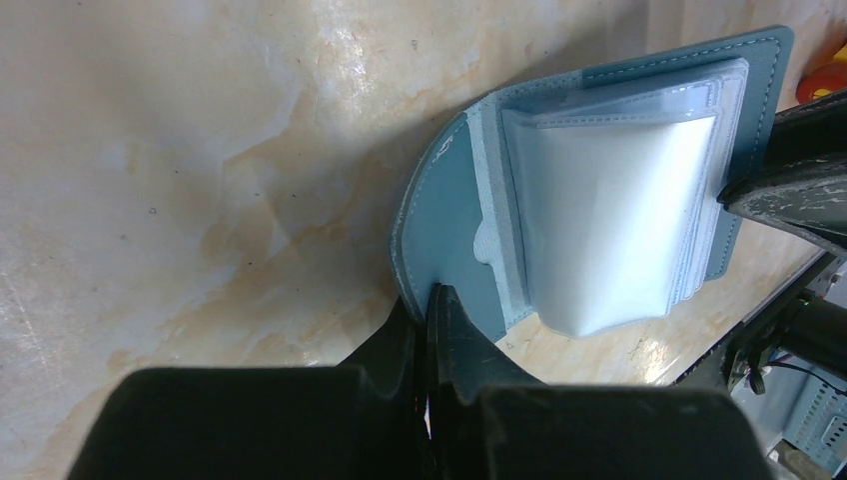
Q: What distance along the pointing axis separates the jaws from the card holder at x=449, y=214? Reply in plain English.
A: Roughly 1.5 cm ahead of the tips.
Q: left/right distance from the fingertips to the card holder at x=449, y=214
Reply in plain English.
A: 0.6 cm to the right, roughly.
